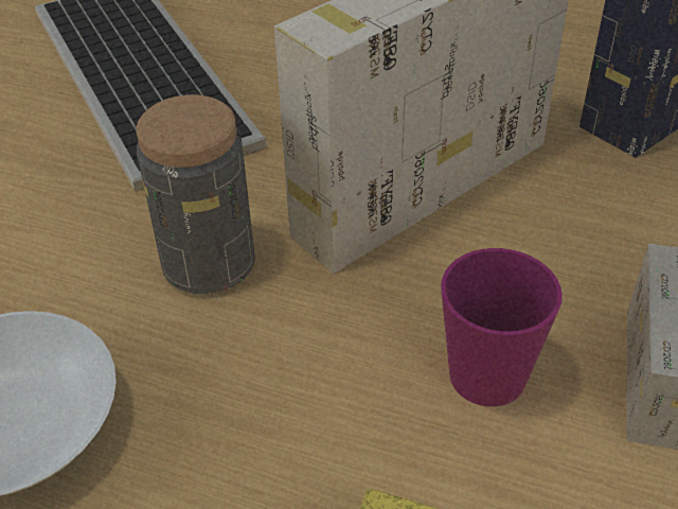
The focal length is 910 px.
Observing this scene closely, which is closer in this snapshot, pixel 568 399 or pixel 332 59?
pixel 332 59

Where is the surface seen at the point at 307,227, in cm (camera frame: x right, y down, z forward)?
(-2.5, -2.2, 73.3)

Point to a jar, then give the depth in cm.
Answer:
[196, 192], 64.3 cm

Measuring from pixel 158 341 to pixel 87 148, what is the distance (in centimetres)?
26.2

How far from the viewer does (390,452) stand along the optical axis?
0.616 m

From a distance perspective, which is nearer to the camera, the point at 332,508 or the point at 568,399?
the point at 332,508

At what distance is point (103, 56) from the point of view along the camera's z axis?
0.946m

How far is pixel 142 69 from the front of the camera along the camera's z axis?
3.060 ft

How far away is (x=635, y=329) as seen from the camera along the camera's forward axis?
0.652 m

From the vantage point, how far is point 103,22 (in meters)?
0.997

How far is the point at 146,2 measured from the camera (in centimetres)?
102.8

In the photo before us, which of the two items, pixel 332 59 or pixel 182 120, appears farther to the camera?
pixel 182 120

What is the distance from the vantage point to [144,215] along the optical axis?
2.597 ft

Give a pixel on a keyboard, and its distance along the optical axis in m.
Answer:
(132, 68), 0.929 m

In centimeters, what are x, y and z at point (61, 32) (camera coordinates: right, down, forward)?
(-30.2, -24.2, 98.3)

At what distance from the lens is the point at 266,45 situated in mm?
987

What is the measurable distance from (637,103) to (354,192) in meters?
0.285

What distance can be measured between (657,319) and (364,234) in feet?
0.783

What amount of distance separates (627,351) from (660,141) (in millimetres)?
267
